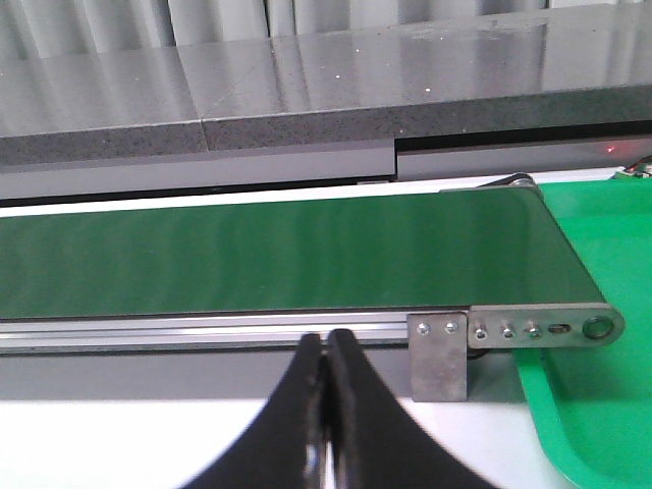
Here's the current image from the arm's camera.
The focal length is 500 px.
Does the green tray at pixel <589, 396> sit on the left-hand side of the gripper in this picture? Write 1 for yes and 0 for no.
0

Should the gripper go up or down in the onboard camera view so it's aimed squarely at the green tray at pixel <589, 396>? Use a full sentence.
In image space, the end effector points at the green tray at pixel <589, 396> after moving down.

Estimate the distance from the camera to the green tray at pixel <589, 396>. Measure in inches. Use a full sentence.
The green tray at pixel <589, 396> has a depth from the camera of 12.0 inches.

